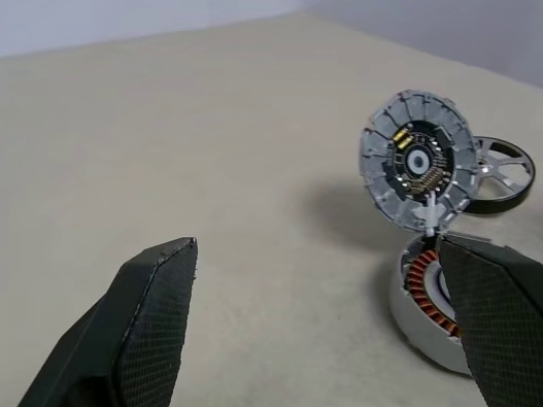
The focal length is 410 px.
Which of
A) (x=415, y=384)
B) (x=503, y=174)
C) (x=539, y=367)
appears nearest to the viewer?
(x=539, y=367)

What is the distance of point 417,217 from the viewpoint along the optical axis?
0.23 metres

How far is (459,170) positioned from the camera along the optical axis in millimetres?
240

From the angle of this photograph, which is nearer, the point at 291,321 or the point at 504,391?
the point at 504,391

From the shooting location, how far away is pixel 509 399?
0.07m

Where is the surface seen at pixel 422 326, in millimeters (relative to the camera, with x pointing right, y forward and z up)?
(74, 197, -60)

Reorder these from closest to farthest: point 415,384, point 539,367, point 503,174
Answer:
point 539,367
point 415,384
point 503,174

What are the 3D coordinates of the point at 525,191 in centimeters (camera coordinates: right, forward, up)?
(18.3, 29.1, 0.9)

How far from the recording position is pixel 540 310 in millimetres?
64

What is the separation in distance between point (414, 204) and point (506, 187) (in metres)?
0.10

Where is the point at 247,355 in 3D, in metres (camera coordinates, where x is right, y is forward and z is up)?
(-0.012, 0.203, -0.077)

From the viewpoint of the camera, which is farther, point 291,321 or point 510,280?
point 291,321

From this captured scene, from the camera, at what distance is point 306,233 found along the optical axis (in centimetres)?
27.7

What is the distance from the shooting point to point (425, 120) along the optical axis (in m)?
0.24

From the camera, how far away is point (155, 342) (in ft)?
0.23

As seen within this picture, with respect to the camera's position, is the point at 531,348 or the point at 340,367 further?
the point at 340,367

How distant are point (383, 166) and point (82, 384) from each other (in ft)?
0.69

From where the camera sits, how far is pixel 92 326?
0.06 metres

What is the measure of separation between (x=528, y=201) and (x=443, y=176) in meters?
0.12

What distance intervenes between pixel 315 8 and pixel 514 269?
879 millimetres

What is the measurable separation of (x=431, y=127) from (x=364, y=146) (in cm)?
4.3

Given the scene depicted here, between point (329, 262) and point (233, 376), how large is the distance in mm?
97

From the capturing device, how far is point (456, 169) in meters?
0.24
